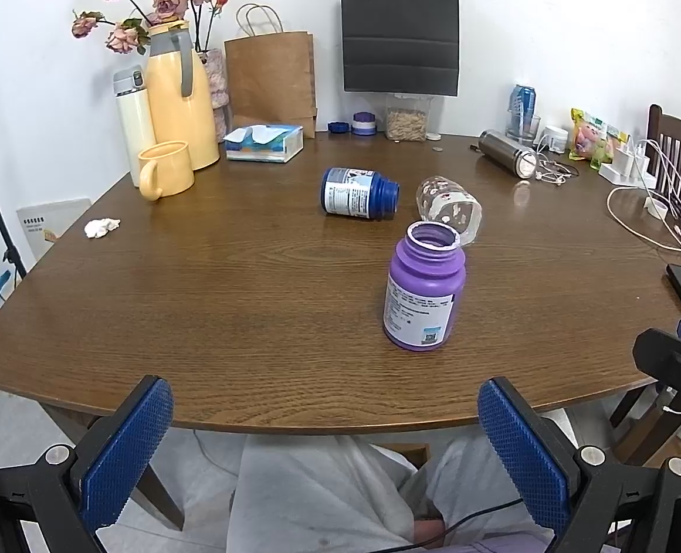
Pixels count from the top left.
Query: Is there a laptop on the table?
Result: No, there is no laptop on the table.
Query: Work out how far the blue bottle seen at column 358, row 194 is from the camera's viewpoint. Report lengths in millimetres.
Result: Estimated at 449 millimeters.
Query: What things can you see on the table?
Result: There are purple, blue and clear bottles, a mug, a jug, a tissue pack, a paper bag, flowers, a metal cylinder, a can, snack packets and some white cables, among other things.
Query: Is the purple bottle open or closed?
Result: Open, with no lid on
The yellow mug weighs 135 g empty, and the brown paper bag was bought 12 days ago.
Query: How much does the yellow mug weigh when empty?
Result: The yellow mug weighs 135 g when empty.
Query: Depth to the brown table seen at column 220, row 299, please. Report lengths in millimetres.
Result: The camera is 353 millimeters from the brown table seen at column 220, row 299.
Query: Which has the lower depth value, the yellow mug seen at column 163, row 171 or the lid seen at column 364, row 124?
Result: Should be the yellow mug.
